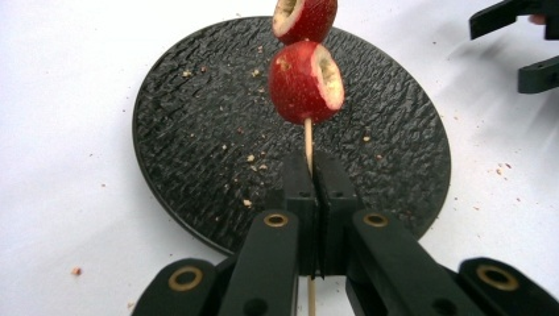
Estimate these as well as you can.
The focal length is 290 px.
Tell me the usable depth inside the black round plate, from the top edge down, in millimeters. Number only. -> 14
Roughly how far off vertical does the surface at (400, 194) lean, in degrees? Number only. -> 74
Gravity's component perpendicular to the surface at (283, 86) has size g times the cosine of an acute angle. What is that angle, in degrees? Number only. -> 64
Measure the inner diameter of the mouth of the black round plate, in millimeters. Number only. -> 193
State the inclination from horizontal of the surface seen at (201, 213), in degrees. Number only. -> 20
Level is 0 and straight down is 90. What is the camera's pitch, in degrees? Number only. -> 57
